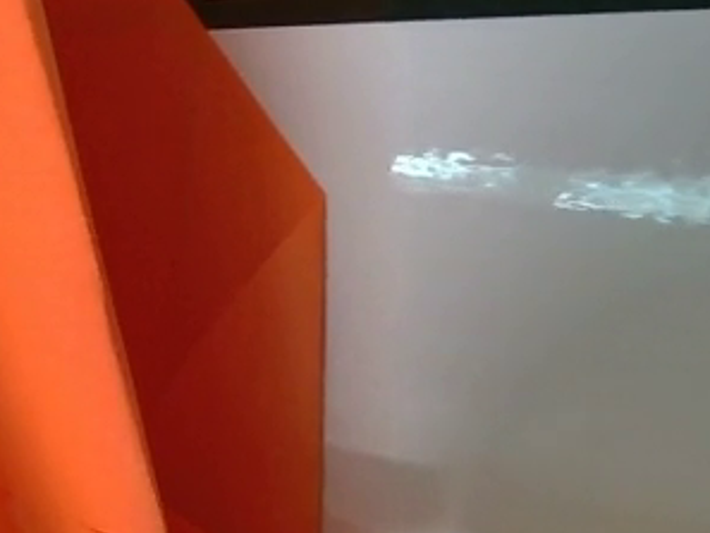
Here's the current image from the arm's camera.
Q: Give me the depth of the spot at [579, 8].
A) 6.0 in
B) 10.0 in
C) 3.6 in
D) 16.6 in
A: C) 3.6 in
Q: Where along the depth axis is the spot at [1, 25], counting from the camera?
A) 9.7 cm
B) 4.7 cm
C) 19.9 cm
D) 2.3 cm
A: A) 9.7 cm
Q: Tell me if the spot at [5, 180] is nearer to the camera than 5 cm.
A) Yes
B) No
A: B) No
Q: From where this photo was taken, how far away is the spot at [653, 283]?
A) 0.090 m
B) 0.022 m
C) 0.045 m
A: A) 0.090 m
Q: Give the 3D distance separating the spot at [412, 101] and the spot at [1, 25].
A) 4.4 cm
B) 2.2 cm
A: A) 4.4 cm
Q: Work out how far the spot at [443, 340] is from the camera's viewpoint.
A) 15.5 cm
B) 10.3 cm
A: B) 10.3 cm
